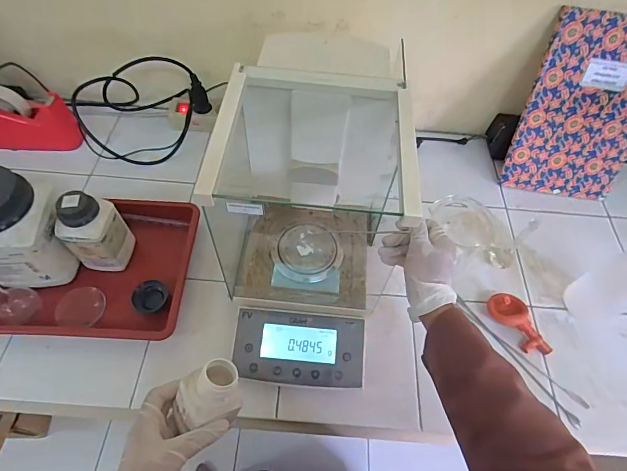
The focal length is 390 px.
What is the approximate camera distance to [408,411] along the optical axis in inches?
21.87

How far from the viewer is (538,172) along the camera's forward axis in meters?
0.767

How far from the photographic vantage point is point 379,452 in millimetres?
1168

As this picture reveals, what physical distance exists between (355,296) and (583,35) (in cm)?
58.4

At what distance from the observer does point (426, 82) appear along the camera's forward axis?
793 mm

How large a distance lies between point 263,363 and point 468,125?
645 millimetres

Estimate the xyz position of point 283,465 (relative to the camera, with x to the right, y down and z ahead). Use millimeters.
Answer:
(-92, 706, 1197)

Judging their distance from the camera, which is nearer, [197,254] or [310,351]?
[310,351]

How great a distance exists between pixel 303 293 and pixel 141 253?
29.7cm

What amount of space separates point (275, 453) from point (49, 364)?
0.716 m

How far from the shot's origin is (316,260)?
0.607 meters

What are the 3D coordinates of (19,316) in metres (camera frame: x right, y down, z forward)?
(-0.440, 0.121, 0.584)

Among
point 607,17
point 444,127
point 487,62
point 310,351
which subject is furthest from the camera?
point 444,127

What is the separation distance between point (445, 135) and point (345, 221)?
0.360 metres

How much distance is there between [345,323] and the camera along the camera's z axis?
0.569 metres

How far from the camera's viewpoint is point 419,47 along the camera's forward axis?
2.456 feet

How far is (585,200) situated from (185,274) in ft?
2.540

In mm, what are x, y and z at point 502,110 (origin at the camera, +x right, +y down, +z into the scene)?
(391, -257, 805)

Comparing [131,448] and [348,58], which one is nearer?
[131,448]

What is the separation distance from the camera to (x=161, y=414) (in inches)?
16.06

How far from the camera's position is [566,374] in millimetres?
591

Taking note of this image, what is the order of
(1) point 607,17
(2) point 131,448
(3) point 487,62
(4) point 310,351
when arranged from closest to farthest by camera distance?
(2) point 131,448
(4) point 310,351
(1) point 607,17
(3) point 487,62
